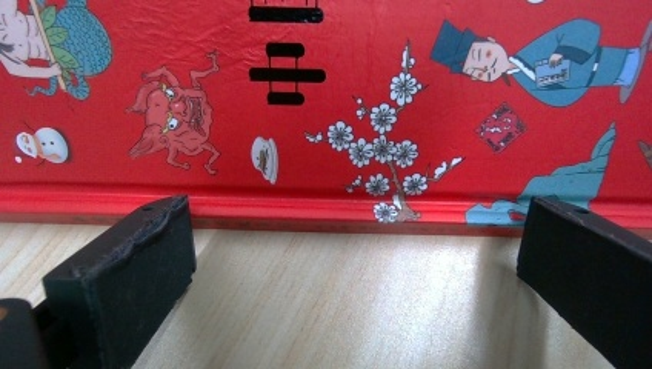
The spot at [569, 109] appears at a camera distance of 3in.
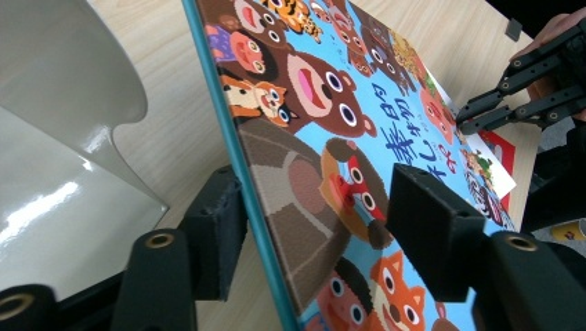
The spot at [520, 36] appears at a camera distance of 17in.
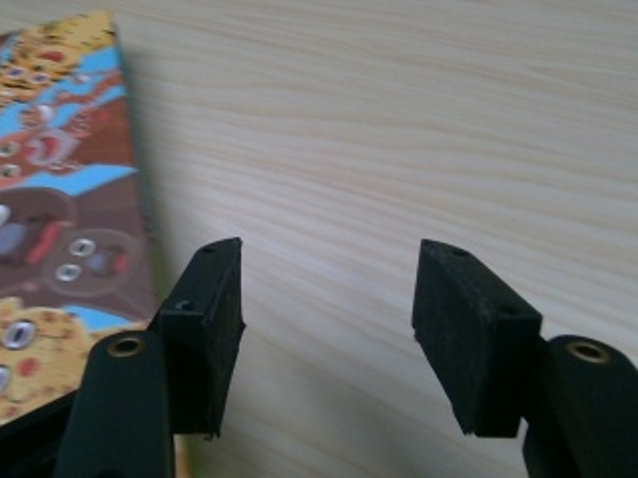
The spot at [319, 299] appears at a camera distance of 6in.
